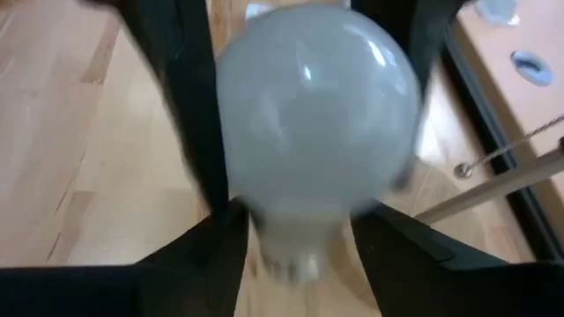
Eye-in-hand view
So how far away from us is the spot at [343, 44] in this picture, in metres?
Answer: Seen from the camera, the spot at [343, 44] lies at a depth of 0.067 m.
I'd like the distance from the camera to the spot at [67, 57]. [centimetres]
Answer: Seen from the camera, the spot at [67, 57] lies at a depth of 26.8 cm.
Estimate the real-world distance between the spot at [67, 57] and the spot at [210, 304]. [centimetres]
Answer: In the real scene, the spot at [67, 57] and the spot at [210, 304] are separated by 30.5 cm, point to point.
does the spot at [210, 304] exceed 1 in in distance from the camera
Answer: Yes
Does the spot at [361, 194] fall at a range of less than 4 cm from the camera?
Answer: No
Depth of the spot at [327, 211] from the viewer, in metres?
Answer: The spot at [327, 211] has a depth from the camera of 0.073 m.
